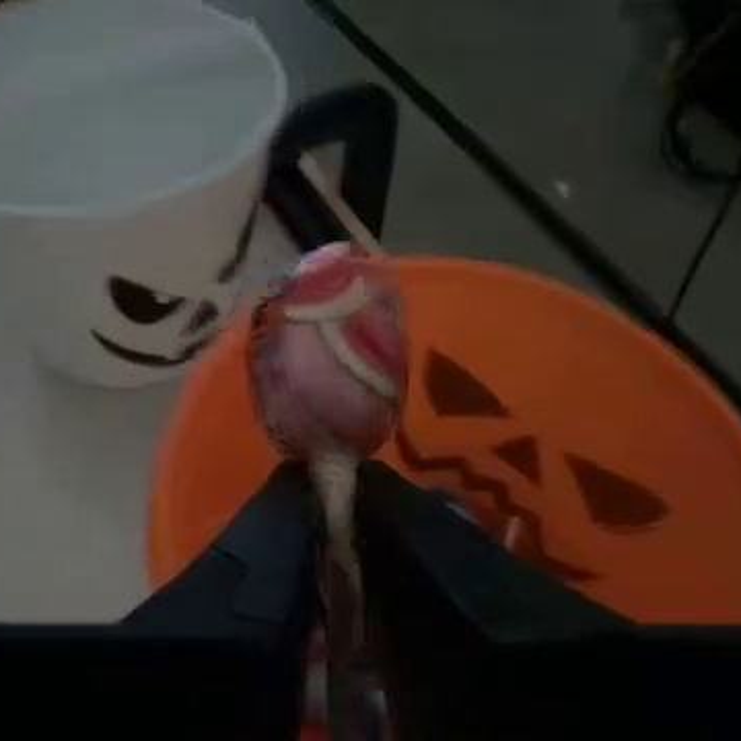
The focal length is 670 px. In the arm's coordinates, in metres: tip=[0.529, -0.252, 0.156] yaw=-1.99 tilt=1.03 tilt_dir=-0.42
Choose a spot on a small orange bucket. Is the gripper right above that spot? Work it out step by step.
Small orange bucket: pixel (577, 464)
Where the gripper would land: (337, 486)
Error right in the image ≈ 0.084 m
Error up in the image ≈ 0.054 m
Image right, in the arm's axes = (cos(yaw), sin(yaw)) = (cos(-1.99), sin(-1.99)) = (-0.407, -0.913)
Image up, in the arm's axes = (-sin(yaw), cos(yaw)) = (0.913, -0.407)
Move = error right * image right + error up * image up = 0.084 * (-0.407, -0.913) + 0.054 * (0.913, -0.407) = (0.015, -0.099) m
Target = tip + move = (0.529, -0.252) + (0.015, -0.099) = (0.544, -0.351) m
Distance to move = sqrt(0.015^2 + (-0.099)^2) = 0.100 m
Lined up (within 0.02 m)? 0.100 >= 0.02, so no
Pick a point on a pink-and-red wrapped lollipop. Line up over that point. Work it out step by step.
Pink-and-red wrapped lollipop: pixel (326, 344)
Where the gripper would land: (337, 486)
Error right in the image ≈ -0.002 m
Error up in the image ≈ 0.010 m
Image right, in the arm's axes = (cos(yaw), sin(yaw)) = (cos(-1.99), sin(-1.99)) = (-0.407, -0.913)
Image up, in the arm's axes = (-sin(yaw), cos(yaw)) = (0.913, -0.407)
Move = error right * image right + error up * image up = -0.002 * (-0.407, -0.913) + 0.010 * (0.913, -0.407) = (0.010, -0.002) m
Target = tip + move = (0.529, -0.252) + (0.010, -0.002) = (0.539, -0.254) m
Distance to move = sqrt(0.010^2 + (-0.002)^2) = 0.010 m
Lined up already (within 0.02 m)? 0.010 < 0.02, so yes
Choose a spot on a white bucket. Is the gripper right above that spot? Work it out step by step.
White bucket: pixel (97, 153)
Where the gripper would land: (337, 486)
Error right in the image ≈ -0.092 m
Error up in the image ≈ 0.215 m
Image right, in the arm's axes = (cos(yaw), sin(yaw)) = (cos(-1.99), sin(-1.99)) = (-0.407, -0.913)
Image up, in the arm's axes = (-sin(yaw), cos(yaw)) = (0.913, -0.407)
Move = error right * image right + error up * image up = -0.092 * (-0.407, -0.913) + 0.215 * (0.913, -0.407) = (0.234, -0.004) m
Target = tip + move = (0.529, -0.252) + (0.234, -0.004) = (0.763, -0.256) m
Distance to move = sqrt(0.234^2 + (-0.004)^2) = 0.234 m
Lined up (within 0.02 m)? 0.234 >= 0.02, so no
